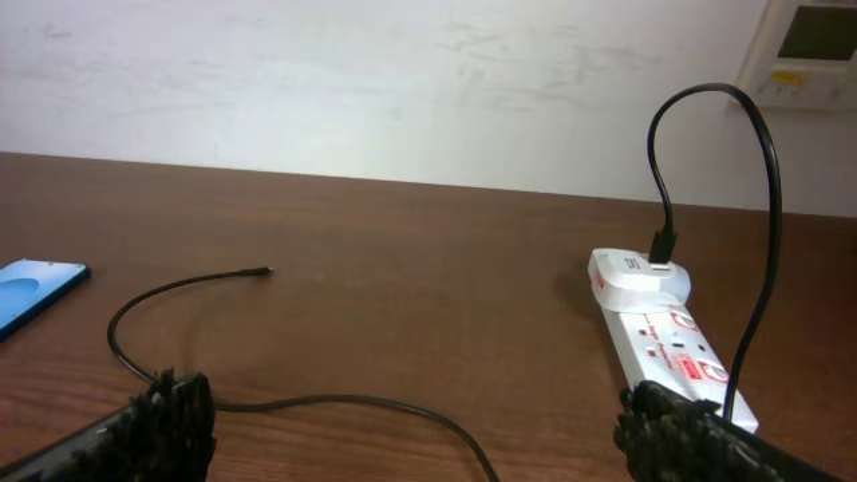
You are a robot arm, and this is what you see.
The left/right gap between the gripper fingers and the white plug block at [664, 350] measures 0.174 m right.
The separation between the fingertips and the phone at [36, 281] measures 0.441 m.
Moving straight along its axis, the tool tip reaches the level of the white plug block at [664, 350] after 0.183 m.
